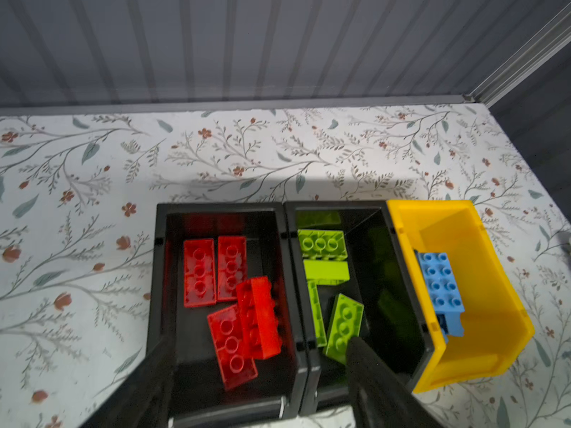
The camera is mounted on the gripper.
[request] Bucketing x into two bins where bin 0 is the right half, which does the blue brick at (438, 275) fall in, column 1 or column 0?
[reply] column 0
[request] Suppose the camera were aimed squarely at the small green brick at (327, 272). Which way, right or left, should it pan to center the blue brick at (438, 275)?
[reply] right
